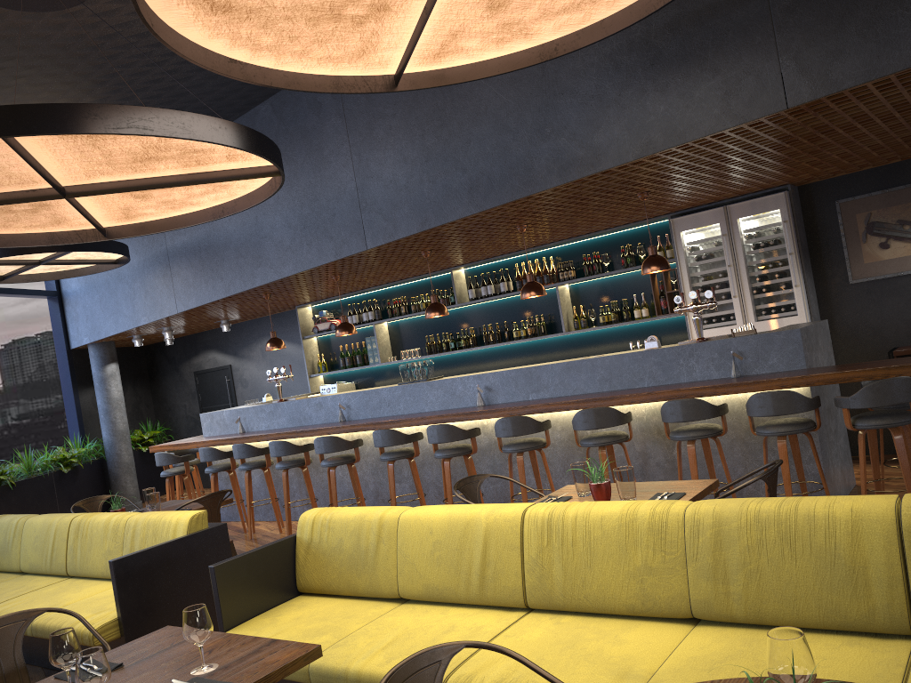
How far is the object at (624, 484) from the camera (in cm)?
394.3
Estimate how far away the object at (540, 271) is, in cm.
932.3
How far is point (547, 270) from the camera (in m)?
9.226
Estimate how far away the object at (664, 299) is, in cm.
850.9
